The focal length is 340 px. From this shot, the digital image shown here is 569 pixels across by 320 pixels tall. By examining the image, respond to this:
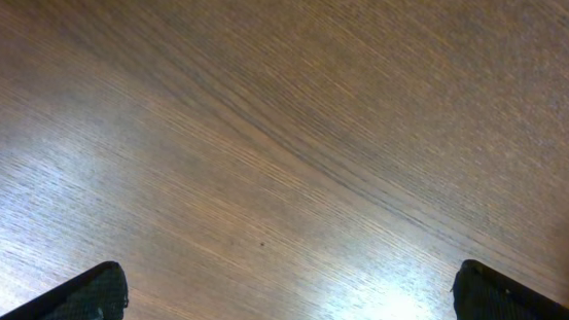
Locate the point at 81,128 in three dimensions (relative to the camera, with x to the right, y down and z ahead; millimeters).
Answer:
(-146, -23, 243)

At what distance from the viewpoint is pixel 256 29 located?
21.4 cm

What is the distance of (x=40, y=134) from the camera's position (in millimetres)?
246

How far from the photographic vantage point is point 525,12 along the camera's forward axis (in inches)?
8.01

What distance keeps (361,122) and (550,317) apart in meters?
0.180

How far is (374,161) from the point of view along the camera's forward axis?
0.242 m

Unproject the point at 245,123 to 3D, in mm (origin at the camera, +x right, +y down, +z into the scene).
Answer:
(-27, -25, 237)

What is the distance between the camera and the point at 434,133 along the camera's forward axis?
0.233 metres

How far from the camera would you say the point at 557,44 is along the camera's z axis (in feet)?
0.686

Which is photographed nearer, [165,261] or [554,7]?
[554,7]

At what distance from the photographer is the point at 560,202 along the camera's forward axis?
247mm

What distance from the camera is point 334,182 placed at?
0.818ft

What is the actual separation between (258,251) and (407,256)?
4.79 inches

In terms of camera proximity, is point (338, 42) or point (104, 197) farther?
point (104, 197)

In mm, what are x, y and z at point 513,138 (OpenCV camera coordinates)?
(163, -15, 232)

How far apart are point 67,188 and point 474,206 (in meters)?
0.314

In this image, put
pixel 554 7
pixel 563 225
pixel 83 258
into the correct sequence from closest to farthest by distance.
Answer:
pixel 554 7 → pixel 563 225 → pixel 83 258

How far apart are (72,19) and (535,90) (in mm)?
310

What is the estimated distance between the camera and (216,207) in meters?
0.261

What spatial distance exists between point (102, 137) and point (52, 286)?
0.154 metres

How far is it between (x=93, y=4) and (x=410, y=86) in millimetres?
212

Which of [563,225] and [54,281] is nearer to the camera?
[563,225]

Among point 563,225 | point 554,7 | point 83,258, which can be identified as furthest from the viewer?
point 83,258
